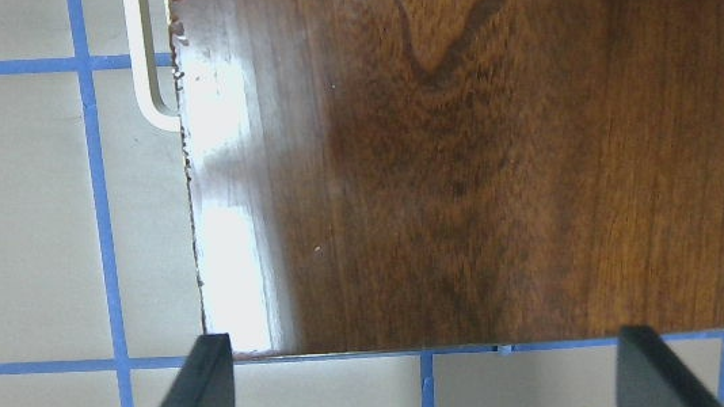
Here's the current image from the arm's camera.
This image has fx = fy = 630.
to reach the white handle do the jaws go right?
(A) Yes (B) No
B
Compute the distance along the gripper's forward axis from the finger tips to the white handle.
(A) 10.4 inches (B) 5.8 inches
B
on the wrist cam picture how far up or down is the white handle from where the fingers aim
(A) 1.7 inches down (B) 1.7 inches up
B
